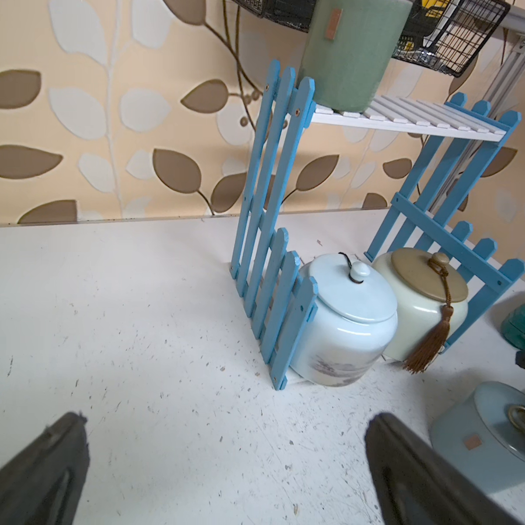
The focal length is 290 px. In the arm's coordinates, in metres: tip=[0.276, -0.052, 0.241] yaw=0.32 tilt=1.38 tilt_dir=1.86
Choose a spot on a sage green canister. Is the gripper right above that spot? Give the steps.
Sage green canister: pixel (354, 28)
Going straight down, the gripper lands: below the image
Error right in the image ≈ 0.085 m
Error up in the image ≈ 0.253 m
Image right, in the arm's axes = (cos(yaw), sin(yaw)) = (cos(0.32), sin(0.32)) = (0.949, 0.315)
Image up, in the arm's axes = (-sin(yaw), cos(yaw)) = (-0.315, 0.949)
Move = error right × image right + error up × image up = 0.085 × (0.949, 0.315) + 0.253 × (-0.315, 0.949) = (0.001, 0.267) m
Target = tip + move = (0.276, -0.052) + (0.001, 0.267) = (0.277, 0.215) m
Distance to move = √(0.001² + 0.267²) = 0.267 m
Lined up (within 0.02 m)? 0.267 ≥ 0.02, so no
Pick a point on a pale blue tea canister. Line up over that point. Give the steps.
Pale blue tea canister: pixel (477, 432)
Going straight down, the gripper lands: below the image
Error right in the image ≈ 0.280 m
Error up in the image ≈ 0.091 m
Image right, in the arm's axes = (cos(yaw), sin(yaw)) = (cos(0.32), sin(0.32)) = (0.949, 0.315)
Image up, in the arm's axes = (-sin(yaw), cos(yaw)) = (-0.315, 0.949)
Move = error right × image right + error up × image up = 0.280 × (0.949, 0.315) + 0.091 × (-0.315, 0.949) = (0.237, 0.175) m
Target = tip + move = (0.276, -0.052) + (0.237, 0.175) = (0.513, 0.123) m
Distance to move = √(0.237² + 0.175²) = 0.295 m
Lined up before moving (within 0.02 m)? 0.295 ≥ 0.02, so no
